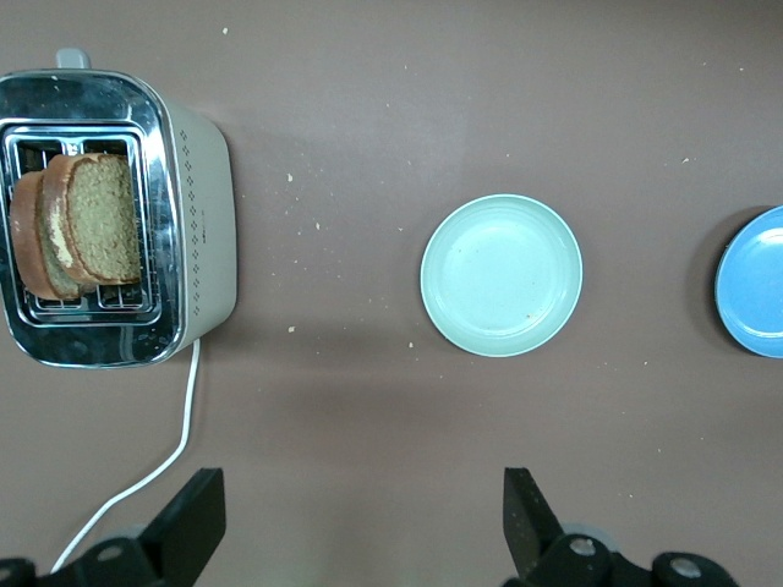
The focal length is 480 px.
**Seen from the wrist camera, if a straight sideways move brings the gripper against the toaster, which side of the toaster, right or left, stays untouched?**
left

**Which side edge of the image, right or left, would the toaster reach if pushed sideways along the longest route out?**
right

